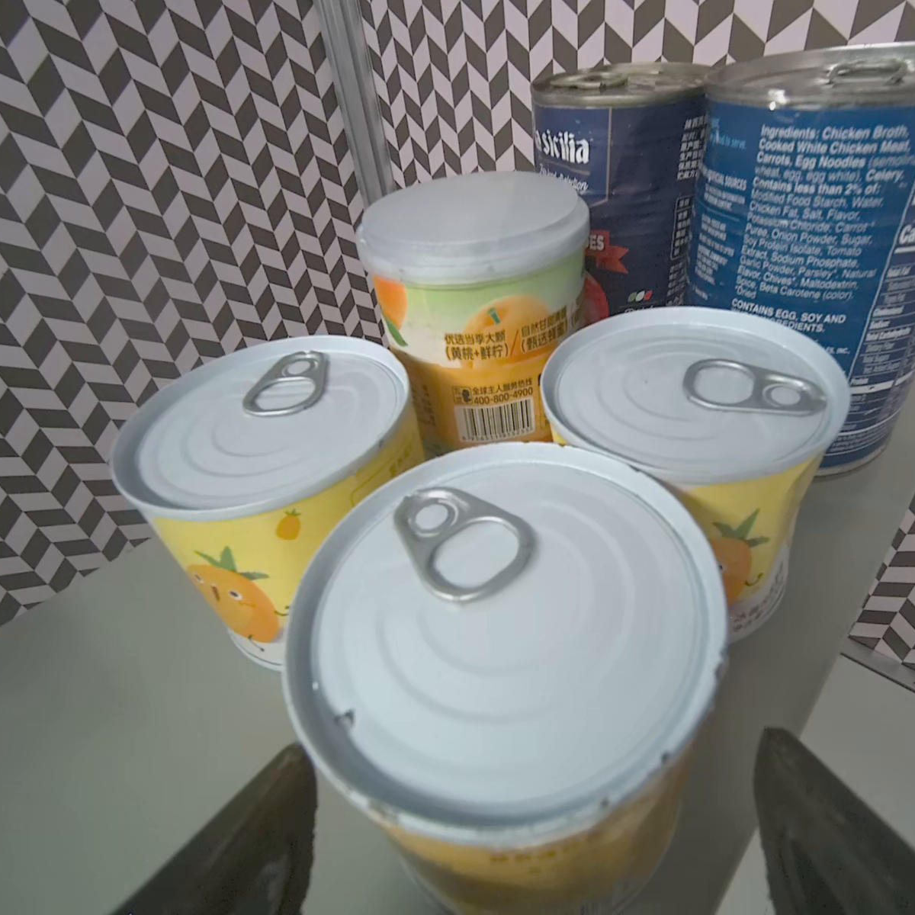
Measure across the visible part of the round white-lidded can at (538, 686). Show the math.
Actual size ≈ 6.8 cm
Opposite edges: (294, 613), (694, 733)
Size in pixels = √((694 − 294)² + (733 − 613)²) = 418 px
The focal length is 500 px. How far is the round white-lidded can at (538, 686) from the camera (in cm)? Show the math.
Depth = focal length × actual size / size in pixels = 500 × 6.8 / 418 = 8.1 cm
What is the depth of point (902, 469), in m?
0.190
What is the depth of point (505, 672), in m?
0.081
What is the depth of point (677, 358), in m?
0.143
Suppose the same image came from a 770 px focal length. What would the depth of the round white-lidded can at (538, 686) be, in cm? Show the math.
Depth = focal length × actual size / size in pixels = 770 × 6.8 / 418 = 12.5 cm
